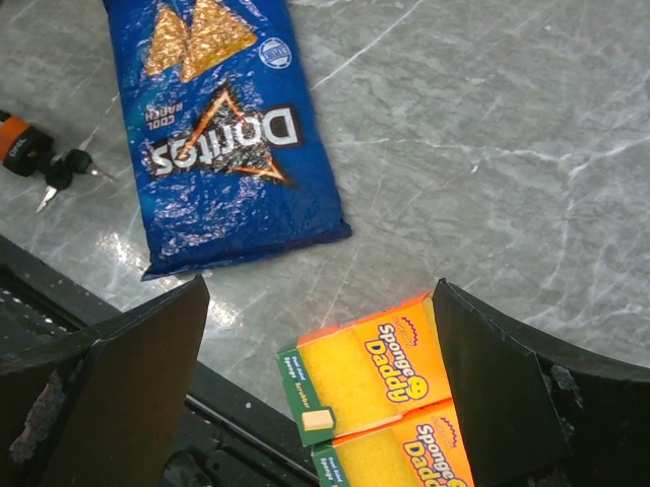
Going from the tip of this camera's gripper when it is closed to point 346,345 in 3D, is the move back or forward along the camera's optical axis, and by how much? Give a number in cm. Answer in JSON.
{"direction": "forward", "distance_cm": 14.1}

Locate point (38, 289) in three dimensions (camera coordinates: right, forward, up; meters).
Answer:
(-0.285, 0.383, -0.047)

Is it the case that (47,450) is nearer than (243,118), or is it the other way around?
(47,450)

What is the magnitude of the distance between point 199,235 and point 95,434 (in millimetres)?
265

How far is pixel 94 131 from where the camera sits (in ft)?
1.275

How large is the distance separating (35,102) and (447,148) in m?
0.408

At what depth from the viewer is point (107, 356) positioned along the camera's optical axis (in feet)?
0.279

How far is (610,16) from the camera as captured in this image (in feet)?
1.211

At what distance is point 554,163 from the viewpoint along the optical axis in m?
0.360

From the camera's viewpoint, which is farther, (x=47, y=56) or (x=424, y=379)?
(x=47, y=56)

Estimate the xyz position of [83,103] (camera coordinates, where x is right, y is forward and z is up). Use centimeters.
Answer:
(-24.7, 39.2, 13.6)

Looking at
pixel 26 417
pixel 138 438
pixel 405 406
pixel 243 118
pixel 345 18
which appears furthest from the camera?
pixel 345 18

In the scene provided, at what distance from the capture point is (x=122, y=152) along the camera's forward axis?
0.385 meters

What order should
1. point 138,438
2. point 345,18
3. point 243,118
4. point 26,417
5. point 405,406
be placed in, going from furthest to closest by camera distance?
point 345,18 > point 243,118 > point 405,406 > point 138,438 > point 26,417

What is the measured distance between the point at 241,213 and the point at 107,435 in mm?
260

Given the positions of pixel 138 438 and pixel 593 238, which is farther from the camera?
pixel 593 238

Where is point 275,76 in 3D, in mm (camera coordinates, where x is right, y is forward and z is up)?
(-49, 345, 143)

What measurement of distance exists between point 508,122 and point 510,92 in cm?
2.9

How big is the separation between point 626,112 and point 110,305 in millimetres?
511

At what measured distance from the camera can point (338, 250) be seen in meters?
0.364

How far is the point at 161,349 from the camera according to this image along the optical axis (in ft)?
0.366

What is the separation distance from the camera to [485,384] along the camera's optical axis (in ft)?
0.324

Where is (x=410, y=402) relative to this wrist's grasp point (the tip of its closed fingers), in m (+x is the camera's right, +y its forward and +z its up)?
(0.061, 0.135, -0.097)

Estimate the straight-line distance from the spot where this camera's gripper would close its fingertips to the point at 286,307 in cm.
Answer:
22.0

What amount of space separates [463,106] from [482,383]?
324 millimetres

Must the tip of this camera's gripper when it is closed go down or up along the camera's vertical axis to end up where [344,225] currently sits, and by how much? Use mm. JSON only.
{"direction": "up", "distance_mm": 32}

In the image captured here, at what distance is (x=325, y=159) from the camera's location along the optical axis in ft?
1.165
